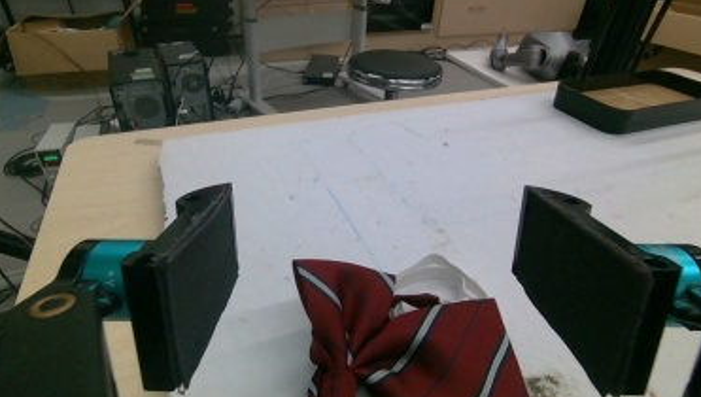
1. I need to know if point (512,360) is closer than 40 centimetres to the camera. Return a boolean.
True
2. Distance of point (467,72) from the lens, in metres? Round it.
About 2.63 metres
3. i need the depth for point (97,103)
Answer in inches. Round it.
About 79 inches
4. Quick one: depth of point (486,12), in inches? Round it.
About 117 inches
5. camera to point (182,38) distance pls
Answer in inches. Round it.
About 98 inches
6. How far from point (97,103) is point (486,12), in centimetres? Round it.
About 261 centimetres
